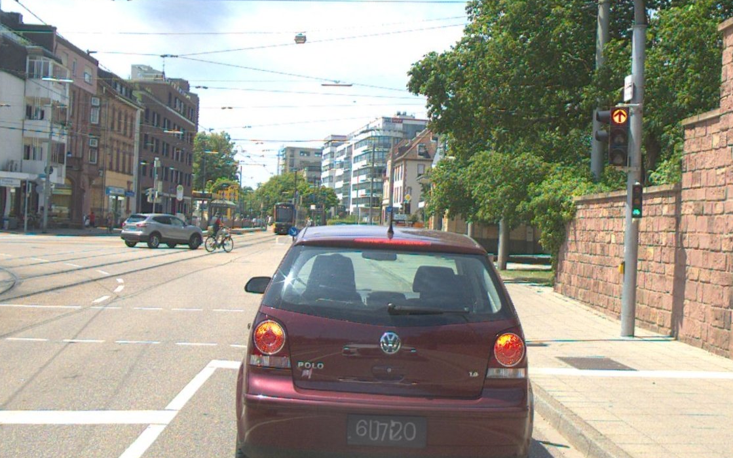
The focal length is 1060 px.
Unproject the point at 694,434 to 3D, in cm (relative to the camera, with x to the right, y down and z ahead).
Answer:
(229, 137, 737)

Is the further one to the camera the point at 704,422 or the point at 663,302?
the point at 663,302

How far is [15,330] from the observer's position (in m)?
13.6

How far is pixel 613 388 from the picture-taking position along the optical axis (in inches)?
378

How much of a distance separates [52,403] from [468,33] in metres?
19.4

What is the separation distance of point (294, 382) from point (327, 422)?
0.92 feet

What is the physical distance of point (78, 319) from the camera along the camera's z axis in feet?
50.2

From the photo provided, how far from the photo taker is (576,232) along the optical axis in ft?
71.3

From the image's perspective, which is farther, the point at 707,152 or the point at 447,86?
the point at 447,86

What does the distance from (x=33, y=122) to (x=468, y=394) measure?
245 ft

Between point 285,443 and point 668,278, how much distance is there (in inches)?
441

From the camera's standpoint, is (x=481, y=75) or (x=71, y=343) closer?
(x=71, y=343)

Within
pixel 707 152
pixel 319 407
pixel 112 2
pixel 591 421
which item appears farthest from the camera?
pixel 112 2

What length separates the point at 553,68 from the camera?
29.0m

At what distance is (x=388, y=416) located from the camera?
5.43m

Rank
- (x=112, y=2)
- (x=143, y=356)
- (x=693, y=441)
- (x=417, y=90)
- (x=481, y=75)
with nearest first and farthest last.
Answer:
(x=693, y=441), (x=143, y=356), (x=112, y=2), (x=481, y=75), (x=417, y=90)

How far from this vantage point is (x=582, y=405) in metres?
8.67

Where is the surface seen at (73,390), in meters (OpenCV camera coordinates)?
(-2.52, 1.32, 9.10)

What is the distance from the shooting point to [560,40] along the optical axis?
78.2 ft

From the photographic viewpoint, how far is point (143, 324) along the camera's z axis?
14694mm

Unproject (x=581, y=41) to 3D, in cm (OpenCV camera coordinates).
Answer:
(530, -440, 2597)

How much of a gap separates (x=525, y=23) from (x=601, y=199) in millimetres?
6327

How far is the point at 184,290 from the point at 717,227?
12.2 m
